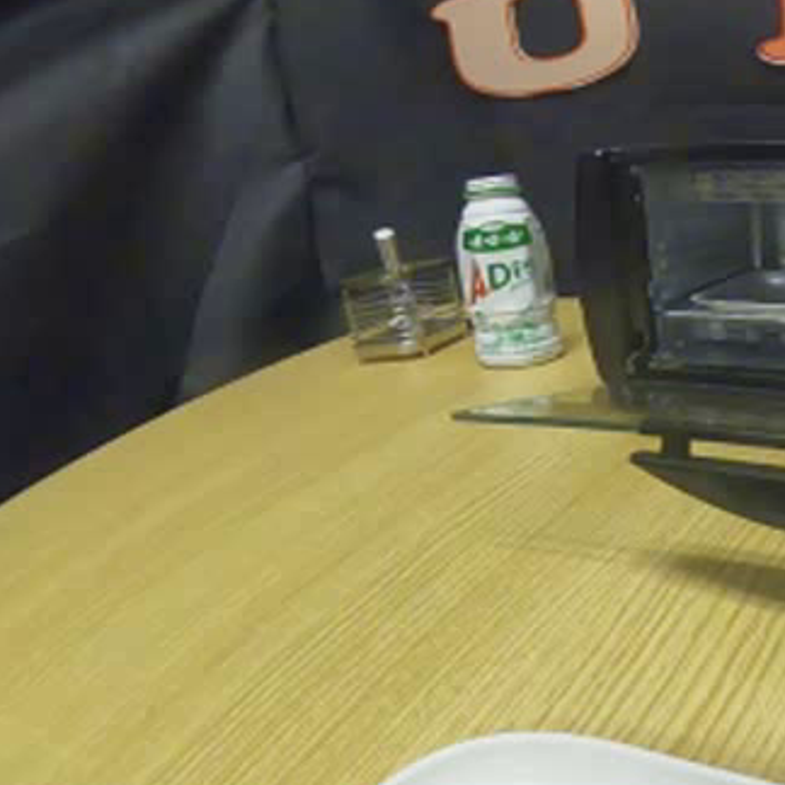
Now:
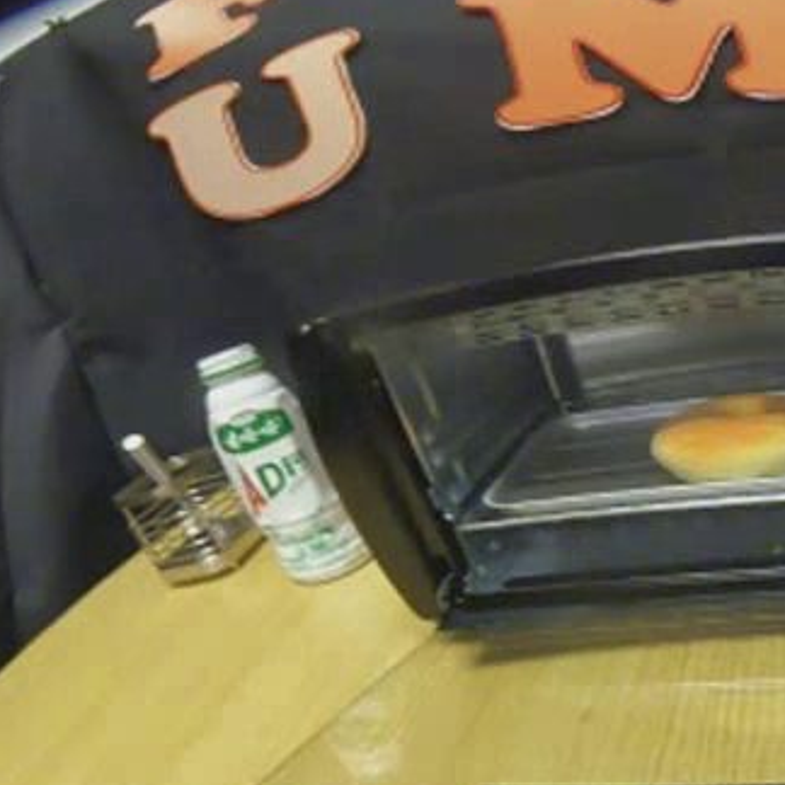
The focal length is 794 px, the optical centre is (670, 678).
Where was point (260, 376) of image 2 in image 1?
[514, 200]
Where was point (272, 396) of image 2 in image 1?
[521, 215]
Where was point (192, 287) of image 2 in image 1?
[439, 145]
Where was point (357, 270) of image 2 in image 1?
[602, 141]
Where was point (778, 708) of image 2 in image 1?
out of view
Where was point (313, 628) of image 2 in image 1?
[494, 404]
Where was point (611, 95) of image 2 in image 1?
out of view
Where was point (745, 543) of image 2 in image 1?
out of view
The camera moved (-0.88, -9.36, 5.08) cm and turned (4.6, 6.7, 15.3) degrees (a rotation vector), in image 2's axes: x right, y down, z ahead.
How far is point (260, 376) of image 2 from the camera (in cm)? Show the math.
Same point in image 1: (514, 200)
Lens distortion: too large to triangulate
Depth ~ 40.1 cm
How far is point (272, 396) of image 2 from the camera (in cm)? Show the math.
Same point in image 1: (521, 215)
Lens distortion: too large to triangulate
Depth ~ 40.6 cm
